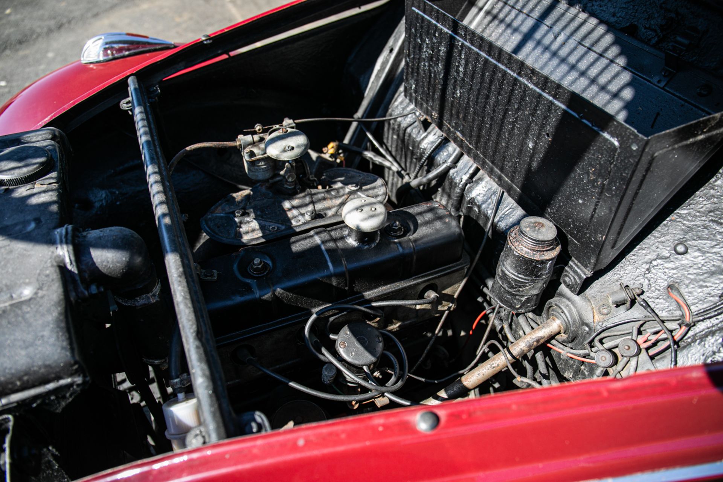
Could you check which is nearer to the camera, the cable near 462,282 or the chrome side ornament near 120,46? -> The cable.
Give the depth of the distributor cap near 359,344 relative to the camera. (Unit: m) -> Approximately 1.09m.
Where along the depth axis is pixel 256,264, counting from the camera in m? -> Approximately 1.14m.
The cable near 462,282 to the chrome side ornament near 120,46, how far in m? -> Approximately 1.08m.
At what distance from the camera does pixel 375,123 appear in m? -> Approximately 1.65m.
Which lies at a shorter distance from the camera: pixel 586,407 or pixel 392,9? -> Pixel 586,407.
